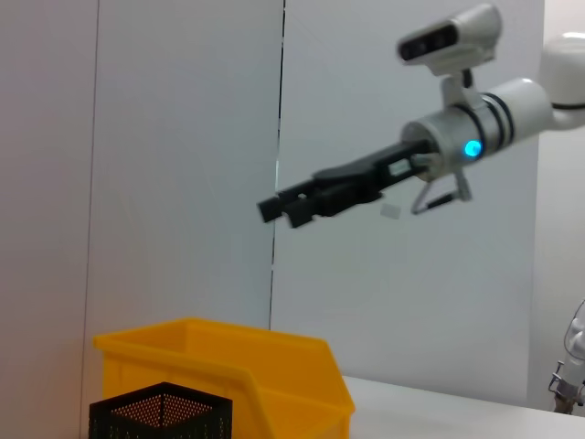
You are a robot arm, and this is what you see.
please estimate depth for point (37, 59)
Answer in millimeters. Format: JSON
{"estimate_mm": 524}
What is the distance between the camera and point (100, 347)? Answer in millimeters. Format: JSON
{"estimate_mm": 530}
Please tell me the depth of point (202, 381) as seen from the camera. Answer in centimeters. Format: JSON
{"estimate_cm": 47.5}
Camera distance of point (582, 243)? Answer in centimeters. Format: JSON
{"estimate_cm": 229.4}
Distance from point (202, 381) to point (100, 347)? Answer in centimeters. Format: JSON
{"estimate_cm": 11.9}
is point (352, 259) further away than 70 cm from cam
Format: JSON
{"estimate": true}
